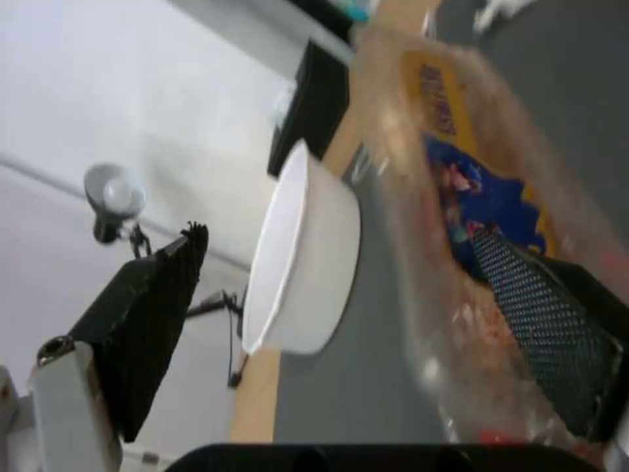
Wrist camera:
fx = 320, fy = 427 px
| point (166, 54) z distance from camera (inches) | 27.9 |
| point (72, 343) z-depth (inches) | 2.9 |
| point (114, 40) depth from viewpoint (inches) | 27.5 |
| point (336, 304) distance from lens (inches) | 16.3 |
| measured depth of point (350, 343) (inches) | 14.7 |
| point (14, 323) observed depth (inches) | 31.7 |
